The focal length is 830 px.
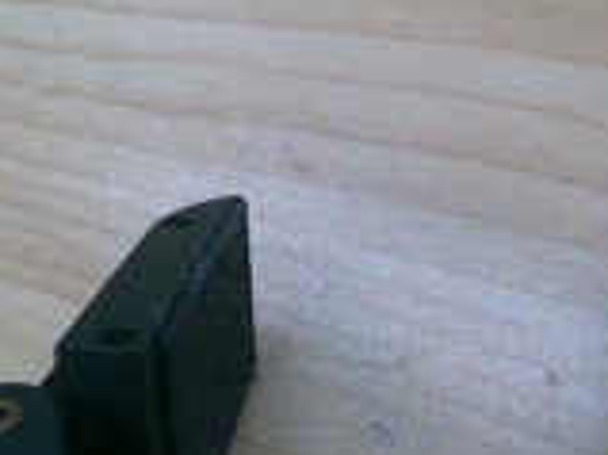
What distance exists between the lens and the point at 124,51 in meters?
0.135

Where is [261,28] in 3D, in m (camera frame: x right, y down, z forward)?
(-0.006, -0.032, 0.134)

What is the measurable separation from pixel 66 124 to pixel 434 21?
2.34 inches

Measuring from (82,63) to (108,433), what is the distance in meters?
0.082

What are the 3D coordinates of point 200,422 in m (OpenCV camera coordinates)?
(-0.009, 0.017, 0.073)

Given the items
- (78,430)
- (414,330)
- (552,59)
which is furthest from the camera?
(552,59)

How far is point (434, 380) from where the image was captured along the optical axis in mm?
103

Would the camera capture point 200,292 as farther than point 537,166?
No

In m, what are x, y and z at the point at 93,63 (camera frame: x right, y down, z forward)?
(-0.032, -0.026, 0.134)

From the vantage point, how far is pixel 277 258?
4.47 inches

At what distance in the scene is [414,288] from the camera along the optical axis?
109mm

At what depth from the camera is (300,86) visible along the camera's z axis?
0.128 metres

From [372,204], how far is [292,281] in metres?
0.016

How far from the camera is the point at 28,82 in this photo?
133 millimetres

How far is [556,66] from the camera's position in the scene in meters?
0.126

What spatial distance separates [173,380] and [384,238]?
0.053 meters

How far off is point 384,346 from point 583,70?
0.055 metres

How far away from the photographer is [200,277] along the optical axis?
75 millimetres

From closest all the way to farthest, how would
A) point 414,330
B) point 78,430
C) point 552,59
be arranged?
1. point 78,430
2. point 414,330
3. point 552,59

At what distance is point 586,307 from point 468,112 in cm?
3.5

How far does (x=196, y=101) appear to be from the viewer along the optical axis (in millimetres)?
128

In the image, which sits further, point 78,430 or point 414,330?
point 414,330
